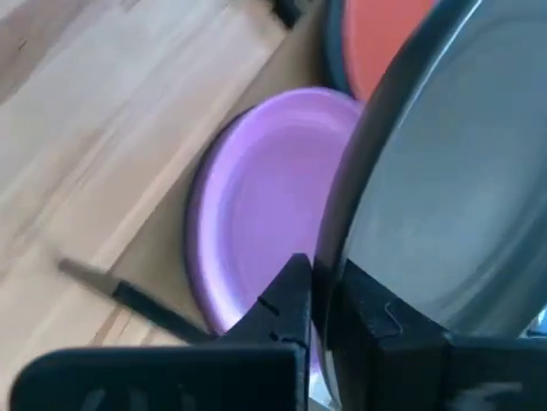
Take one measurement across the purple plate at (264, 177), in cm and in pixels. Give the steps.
Real size ≈ 16.2 cm
Edges: (216, 331), (295, 90)
Apparent size = √((295 − 216)² + (331 − 90)²) = 254 px
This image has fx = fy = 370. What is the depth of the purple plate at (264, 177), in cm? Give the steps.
Depth = focal length × real size / apparent size = 370 × 16.2 / 254 = 23.6 cm
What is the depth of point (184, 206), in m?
0.243
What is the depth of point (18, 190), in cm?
30.8
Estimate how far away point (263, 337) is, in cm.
6.1
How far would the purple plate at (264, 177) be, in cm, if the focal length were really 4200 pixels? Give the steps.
Depth = focal length × real size / apparent size = 4200 × 16.2 / 254 = 267.9 cm
